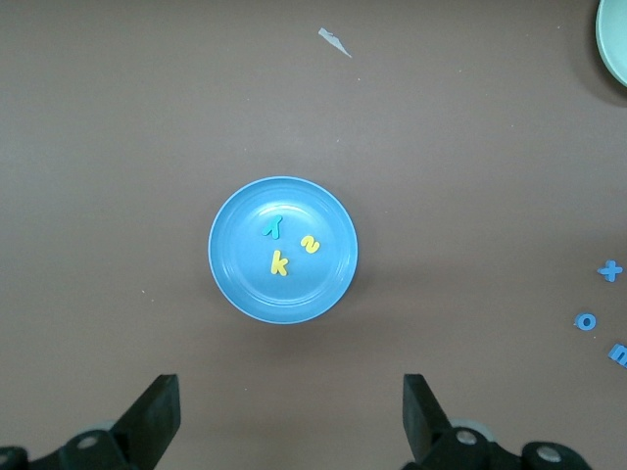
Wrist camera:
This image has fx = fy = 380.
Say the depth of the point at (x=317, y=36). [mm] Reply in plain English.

Estimated at 497 mm.

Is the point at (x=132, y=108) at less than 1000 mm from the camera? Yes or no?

Yes.

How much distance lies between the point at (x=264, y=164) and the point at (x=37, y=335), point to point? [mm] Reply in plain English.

approx 409 mm

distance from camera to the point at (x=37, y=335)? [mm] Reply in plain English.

It's roughly 541 mm from the lens.

